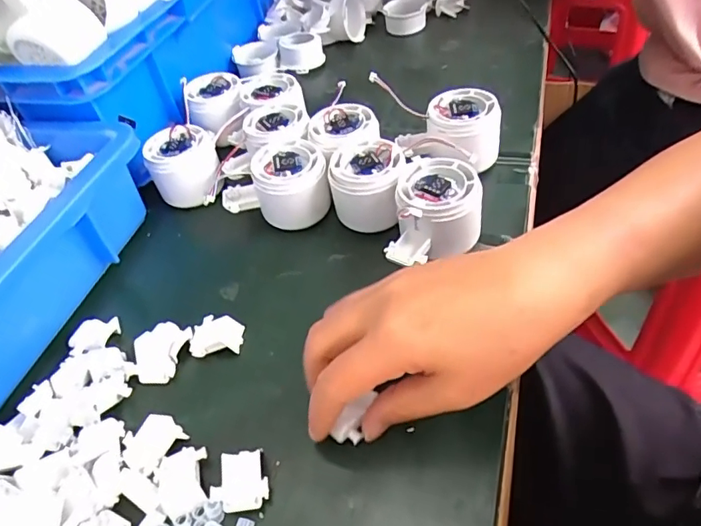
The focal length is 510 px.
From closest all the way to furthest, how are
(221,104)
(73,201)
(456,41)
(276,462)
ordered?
1. (276,462)
2. (73,201)
3. (221,104)
4. (456,41)

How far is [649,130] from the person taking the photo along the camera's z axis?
90.8 centimetres

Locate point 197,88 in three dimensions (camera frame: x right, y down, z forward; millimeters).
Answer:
(-147, -168, 494)

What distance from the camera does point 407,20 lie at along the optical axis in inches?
24.08

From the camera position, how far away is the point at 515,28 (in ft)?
1.933

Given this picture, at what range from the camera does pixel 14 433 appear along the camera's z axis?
30.5 cm

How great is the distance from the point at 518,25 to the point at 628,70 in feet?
1.244

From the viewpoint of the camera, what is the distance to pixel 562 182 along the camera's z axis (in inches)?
39.09

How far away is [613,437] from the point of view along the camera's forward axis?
1.407 feet

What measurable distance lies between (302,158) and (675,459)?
37.9 cm

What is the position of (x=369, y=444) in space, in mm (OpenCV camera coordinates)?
(11, 100, 285)

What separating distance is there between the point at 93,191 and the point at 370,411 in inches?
9.50

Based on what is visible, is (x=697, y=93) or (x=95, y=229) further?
(x=697, y=93)

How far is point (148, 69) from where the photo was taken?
0.450 metres

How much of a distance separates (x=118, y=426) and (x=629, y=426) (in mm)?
392

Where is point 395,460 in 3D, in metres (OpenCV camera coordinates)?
(0.025, 0.107, 0.280)

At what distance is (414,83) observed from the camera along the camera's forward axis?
528mm

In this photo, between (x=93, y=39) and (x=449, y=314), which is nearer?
(x=449, y=314)

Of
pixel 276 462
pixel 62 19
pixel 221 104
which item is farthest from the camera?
pixel 221 104

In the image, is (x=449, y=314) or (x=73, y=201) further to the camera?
(x=73, y=201)

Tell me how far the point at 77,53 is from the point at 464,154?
301mm

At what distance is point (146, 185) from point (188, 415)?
0.694 feet

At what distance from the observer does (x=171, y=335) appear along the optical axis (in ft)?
1.135
